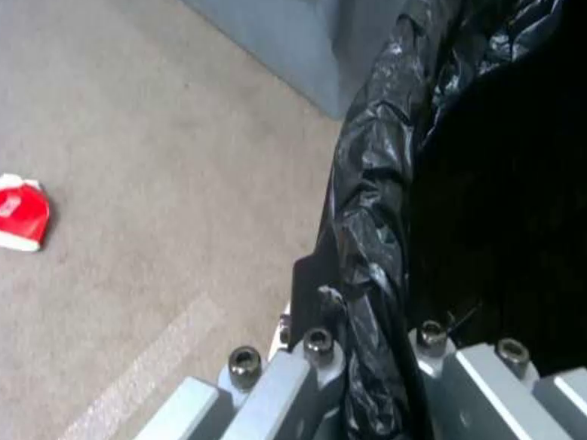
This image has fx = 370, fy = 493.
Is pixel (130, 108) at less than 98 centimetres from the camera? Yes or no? Yes
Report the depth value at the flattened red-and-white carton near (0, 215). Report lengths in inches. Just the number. 23.1
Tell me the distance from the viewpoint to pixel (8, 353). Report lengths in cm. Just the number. 49.8
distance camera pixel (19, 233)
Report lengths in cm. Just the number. 57.4
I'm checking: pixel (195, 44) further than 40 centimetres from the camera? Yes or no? Yes
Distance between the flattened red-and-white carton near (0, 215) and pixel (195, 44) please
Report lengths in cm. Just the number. 44.7
